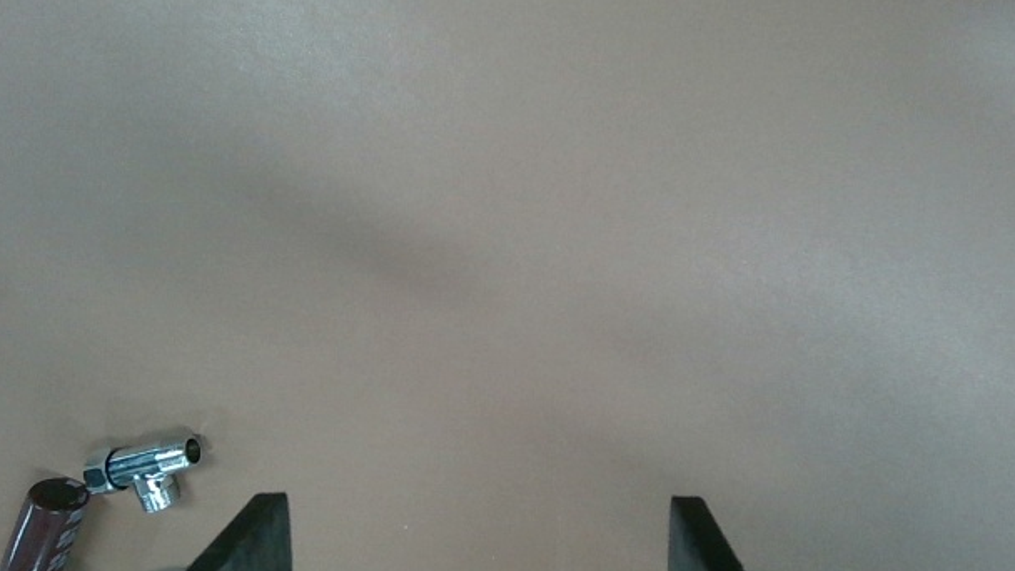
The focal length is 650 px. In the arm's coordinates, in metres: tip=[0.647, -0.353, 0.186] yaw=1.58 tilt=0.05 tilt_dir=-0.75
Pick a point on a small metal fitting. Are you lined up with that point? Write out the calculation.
Small metal fitting: pixel (149, 468)
Where the gripper would land: (513, 358)
Offset right in the picture ≈ -0.202 m
Offset up in the picture ≈ -0.057 m
Picture right, in the arm's axes = (cos(yaw), sin(yaw)) = (cos(1.58), sin(1.58)) = (-0.009, 1.000)
Picture up, in the arm's axes = (-sin(yaw), cos(yaw)) = (-1.000, -0.009)
Move = offset right × picture right + offset up × picture up = -0.202 × (-0.009, 1.000) + (-0.057) × (-1.000, -0.009) = (0.059, -0.201) m
New position = tip + move = (0.647, -0.353) + (0.059, -0.201) = (0.706, -0.554) m
Length of the move = √(0.059² + (-0.201)²) = 0.209 m
Lined up (within 0.02 m)? 0.209 ≥ 0.02, so no
